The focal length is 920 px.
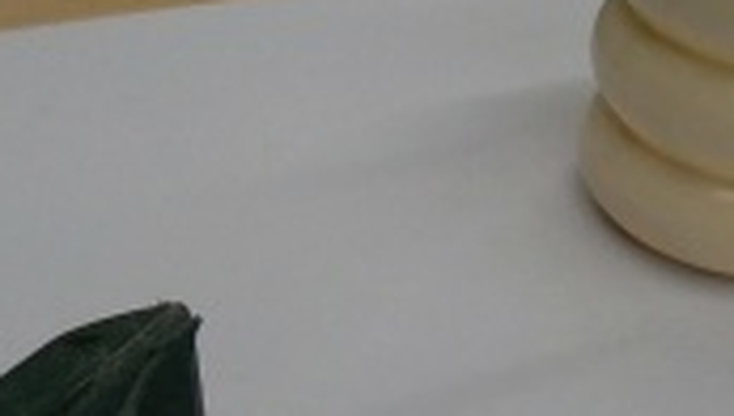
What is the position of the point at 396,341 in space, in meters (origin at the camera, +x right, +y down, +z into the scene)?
(0.008, 0.035, 0.241)

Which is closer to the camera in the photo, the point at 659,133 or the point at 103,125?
the point at 659,133

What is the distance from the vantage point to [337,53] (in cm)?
37.3

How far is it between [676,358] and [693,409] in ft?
0.060

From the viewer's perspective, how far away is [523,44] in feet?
1.254

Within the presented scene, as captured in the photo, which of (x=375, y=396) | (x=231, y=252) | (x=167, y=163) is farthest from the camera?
(x=167, y=163)

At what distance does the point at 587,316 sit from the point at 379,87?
0.140 m

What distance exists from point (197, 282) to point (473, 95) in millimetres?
136

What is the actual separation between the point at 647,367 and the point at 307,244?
104mm

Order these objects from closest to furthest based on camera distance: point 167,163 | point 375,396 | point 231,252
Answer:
point 375,396 < point 231,252 < point 167,163

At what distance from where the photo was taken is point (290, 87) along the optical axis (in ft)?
1.154

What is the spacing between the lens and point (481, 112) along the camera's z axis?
338mm

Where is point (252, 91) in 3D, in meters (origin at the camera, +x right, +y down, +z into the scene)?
(-0.039, -0.041, 0.349)

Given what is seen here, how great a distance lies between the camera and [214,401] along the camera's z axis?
0.743ft

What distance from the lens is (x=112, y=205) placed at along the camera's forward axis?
0.291 meters

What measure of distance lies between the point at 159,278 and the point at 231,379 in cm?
4.5

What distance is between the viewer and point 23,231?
0.281m

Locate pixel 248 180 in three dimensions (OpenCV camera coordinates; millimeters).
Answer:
(-35, -8, 302)

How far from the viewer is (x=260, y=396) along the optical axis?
0.744 feet

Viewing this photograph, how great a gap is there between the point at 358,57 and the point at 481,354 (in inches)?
6.63

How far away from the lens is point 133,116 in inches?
13.13

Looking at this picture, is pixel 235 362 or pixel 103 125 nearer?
pixel 235 362
